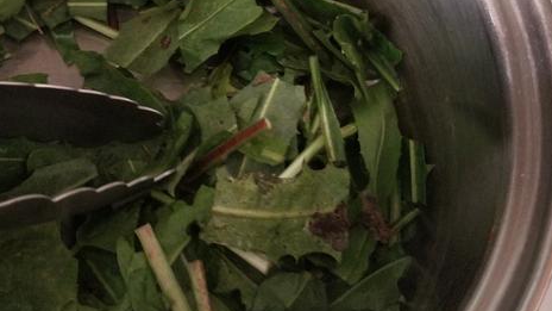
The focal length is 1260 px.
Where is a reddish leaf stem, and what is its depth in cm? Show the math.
Pixel: (227, 148)
Edges: (189, 174), (269, 119)
Span in pixels = √((269 - 189)² + (174 - 119)²) = 97 px
Real span ≈ 3.0 cm
Distance = focal length · real span / span in pixels = 1260 · 3.0 / 97 = 39.0 cm
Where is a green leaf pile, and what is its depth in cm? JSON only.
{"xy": [171, 265], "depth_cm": 37.5}
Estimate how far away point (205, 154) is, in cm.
38.8
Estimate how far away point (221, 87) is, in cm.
40.8
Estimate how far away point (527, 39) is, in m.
0.335
